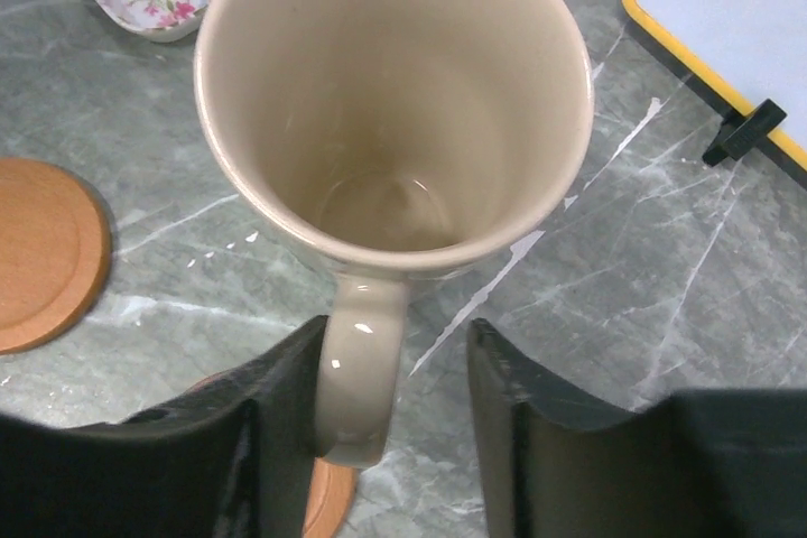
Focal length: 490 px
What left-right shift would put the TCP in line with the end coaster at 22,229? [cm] 17.4 left
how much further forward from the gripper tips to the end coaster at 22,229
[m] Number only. 0.071
